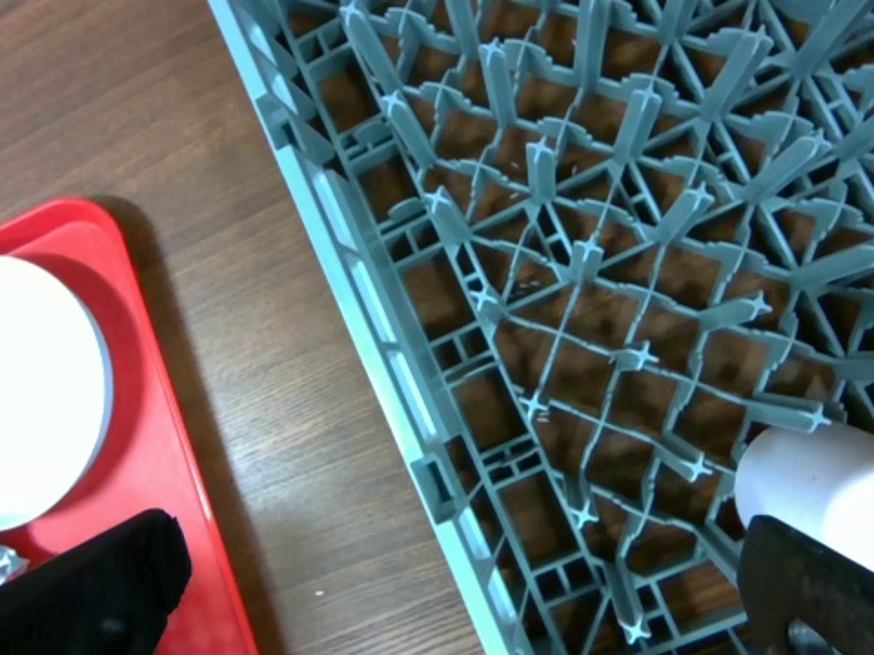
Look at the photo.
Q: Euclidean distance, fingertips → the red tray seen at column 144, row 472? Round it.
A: Around 37 centimetres.
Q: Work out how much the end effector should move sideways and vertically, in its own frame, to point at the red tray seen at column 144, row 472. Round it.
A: Left by 21 centimetres and down by 18 centimetres.
